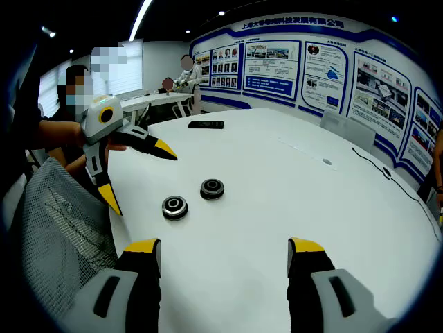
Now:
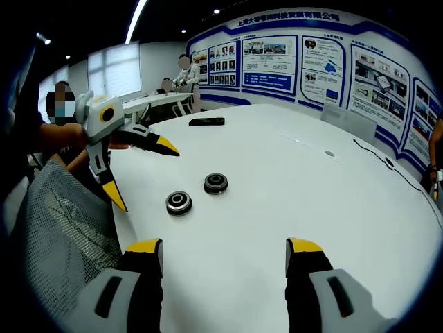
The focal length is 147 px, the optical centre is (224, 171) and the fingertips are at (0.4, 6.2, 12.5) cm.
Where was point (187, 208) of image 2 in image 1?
[183, 213]
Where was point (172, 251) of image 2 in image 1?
[169, 253]
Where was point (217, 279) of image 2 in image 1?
[212, 283]
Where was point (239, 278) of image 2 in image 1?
[235, 282]
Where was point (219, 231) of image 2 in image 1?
[215, 237]
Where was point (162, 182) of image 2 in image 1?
[160, 184]
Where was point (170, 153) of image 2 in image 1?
[168, 157]
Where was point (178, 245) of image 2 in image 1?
[175, 248]
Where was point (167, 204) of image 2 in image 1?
[163, 208]
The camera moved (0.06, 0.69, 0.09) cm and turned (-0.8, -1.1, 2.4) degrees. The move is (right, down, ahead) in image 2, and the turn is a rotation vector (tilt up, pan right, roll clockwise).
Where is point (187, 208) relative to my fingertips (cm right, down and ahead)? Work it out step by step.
In image 1: (183, 213)
Lens distortion: small
Without the rotation = (183, 213) rotated by (0.8, 1.1, -2.4) degrees = (188, 212)
Disparity in y = 212 - 208 = 4 px, too small to triangulate
Depth ≈ 21.9 cm
Right of the camera ≈ -5.7 cm
Down from the camera ≈ 5.8 cm
From the fingertips = (right, down, depth) - fingertips = (-5.7, 5.8, 21.9) - (0.4, 6.2, 12.5) = (-6.1, -0.4, 9.4) cm
If I closed now, would that point be between the fingertips? no
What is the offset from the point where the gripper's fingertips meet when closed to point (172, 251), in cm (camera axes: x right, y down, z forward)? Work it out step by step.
In image 1: (169, 253)
Lens distortion: too large to triangulate
Depth ≈ 16.8 cm
Right of the camera ≈ -7.0 cm
Down from the camera ≈ 10.7 cm
From the fingertips = (right, down, depth) - fingertips = (-7.0, 10.7, 16.8) - (0.4, 6.2, 12.5) = (-7.4, 4.5, 4.3) cm
If I closed now, would that point be between the fingertips? no
